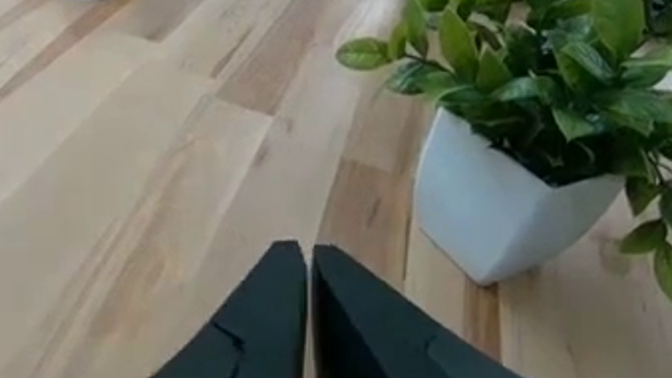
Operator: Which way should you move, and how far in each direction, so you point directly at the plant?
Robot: Go 97 millimeters right and 14 millimeters up.
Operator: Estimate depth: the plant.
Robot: That's 219 millimeters.
